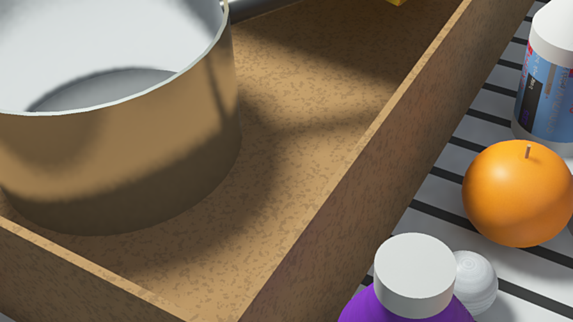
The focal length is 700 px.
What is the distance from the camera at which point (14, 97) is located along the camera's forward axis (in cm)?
57.1

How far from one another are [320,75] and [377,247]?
202 mm

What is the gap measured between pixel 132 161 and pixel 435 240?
0.802 feet

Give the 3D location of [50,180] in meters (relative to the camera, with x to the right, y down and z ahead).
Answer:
(-0.154, 0.013, 0.455)

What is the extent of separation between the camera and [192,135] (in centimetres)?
46.8

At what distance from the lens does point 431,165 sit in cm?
52.2

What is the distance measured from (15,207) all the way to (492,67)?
1.320 ft

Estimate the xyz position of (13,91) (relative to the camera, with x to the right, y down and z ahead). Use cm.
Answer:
(-22.2, -5.7, 56.8)

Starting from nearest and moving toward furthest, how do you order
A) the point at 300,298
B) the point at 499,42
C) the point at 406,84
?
the point at 300,298 → the point at 406,84 → the point at 499,42

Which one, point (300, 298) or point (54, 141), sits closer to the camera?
point (300, 298)

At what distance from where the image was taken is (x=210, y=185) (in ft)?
1.680

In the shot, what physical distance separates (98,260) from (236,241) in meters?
0.096

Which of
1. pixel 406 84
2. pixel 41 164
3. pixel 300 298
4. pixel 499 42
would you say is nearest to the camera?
pixel 300 298

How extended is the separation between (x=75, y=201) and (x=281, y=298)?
195mm

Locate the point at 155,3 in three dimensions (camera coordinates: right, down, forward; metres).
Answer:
(-0.108, -0.130, 0.578)

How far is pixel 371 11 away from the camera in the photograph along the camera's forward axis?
0.678m

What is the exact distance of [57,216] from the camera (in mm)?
483

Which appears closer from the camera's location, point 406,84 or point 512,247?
point 406,84

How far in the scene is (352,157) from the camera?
1.203 ft

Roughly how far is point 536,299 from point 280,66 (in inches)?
11.87

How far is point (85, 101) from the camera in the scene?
1.967 ft

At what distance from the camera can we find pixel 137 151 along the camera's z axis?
446 mm
